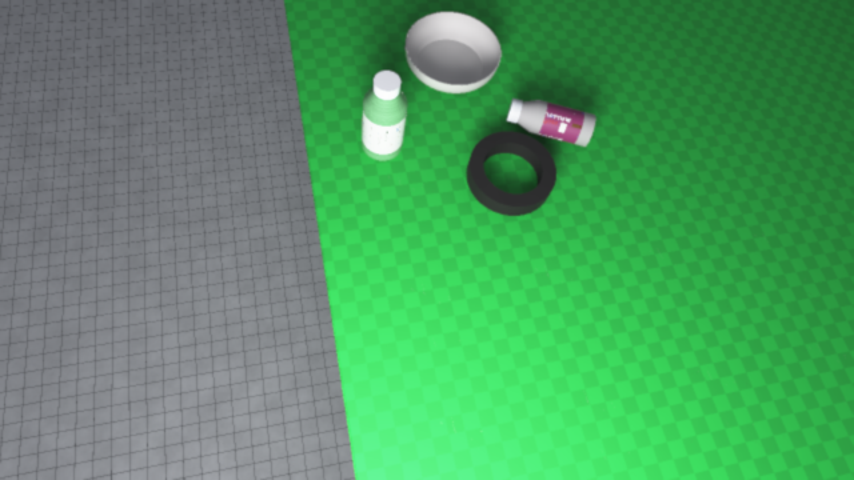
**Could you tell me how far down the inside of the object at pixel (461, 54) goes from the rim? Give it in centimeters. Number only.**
3.3

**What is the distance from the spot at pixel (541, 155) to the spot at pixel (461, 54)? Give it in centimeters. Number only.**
20.3

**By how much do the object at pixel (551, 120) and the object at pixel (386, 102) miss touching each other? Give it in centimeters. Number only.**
14.2

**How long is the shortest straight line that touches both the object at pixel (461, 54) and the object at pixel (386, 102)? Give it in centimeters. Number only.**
7.4

